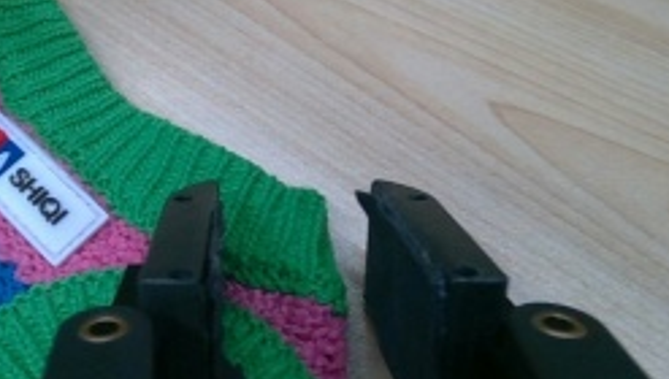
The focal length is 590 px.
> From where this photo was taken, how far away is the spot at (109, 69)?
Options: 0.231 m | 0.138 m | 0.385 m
0.138 m
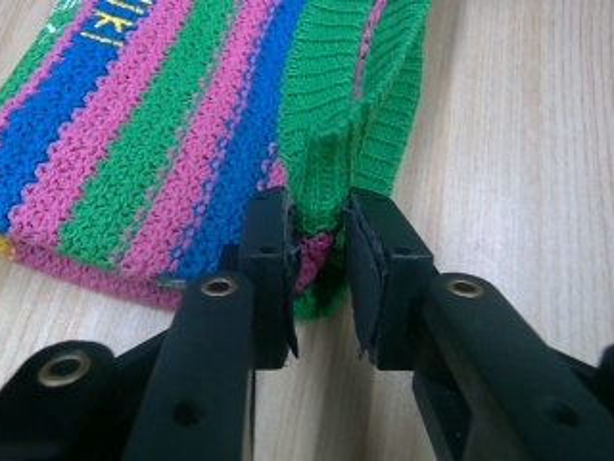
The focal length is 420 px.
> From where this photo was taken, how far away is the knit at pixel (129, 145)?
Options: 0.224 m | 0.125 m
0.125 m
